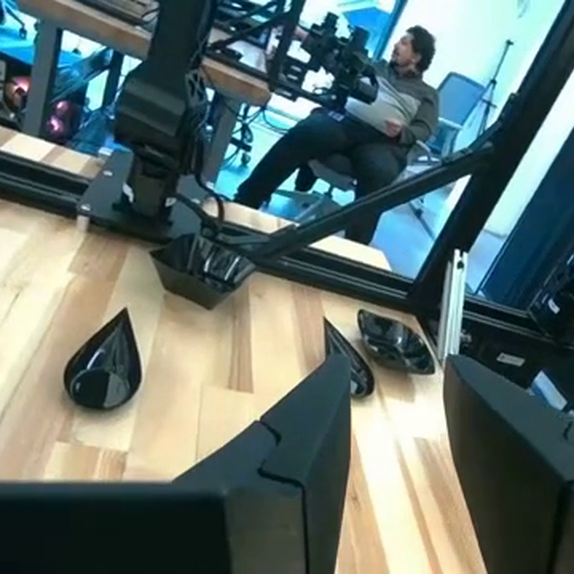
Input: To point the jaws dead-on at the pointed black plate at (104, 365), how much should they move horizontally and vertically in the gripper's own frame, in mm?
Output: 189 millimeters left, then 120 millimeters down
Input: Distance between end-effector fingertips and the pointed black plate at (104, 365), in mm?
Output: 321 millimeters
